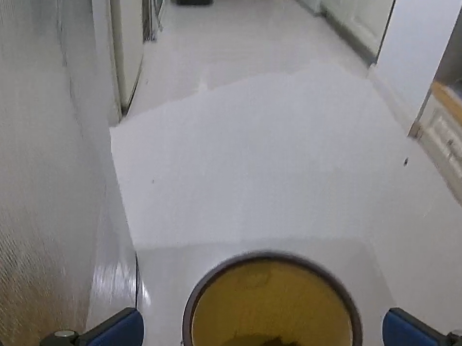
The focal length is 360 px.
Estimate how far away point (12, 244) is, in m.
0.203
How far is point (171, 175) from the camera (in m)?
0.999
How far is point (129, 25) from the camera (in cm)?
103.7
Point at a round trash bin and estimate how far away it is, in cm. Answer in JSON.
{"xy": [271, 329], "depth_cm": 69.9}
